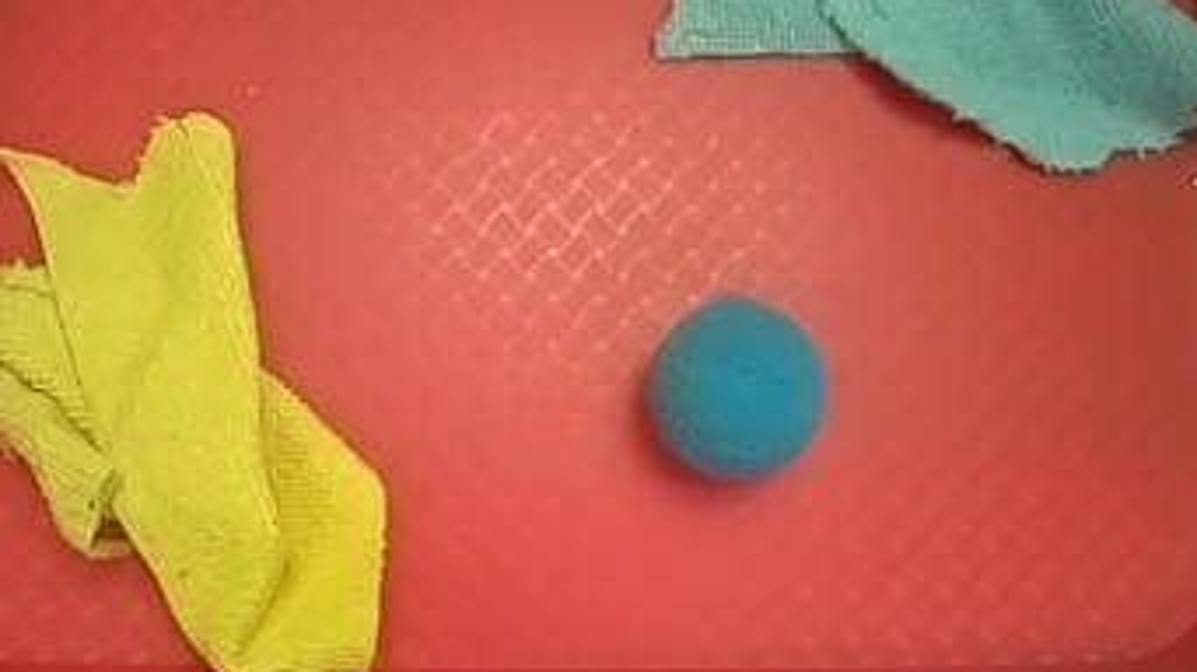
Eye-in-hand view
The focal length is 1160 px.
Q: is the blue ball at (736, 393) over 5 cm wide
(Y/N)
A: N
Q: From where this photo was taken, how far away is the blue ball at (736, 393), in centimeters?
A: 25.0
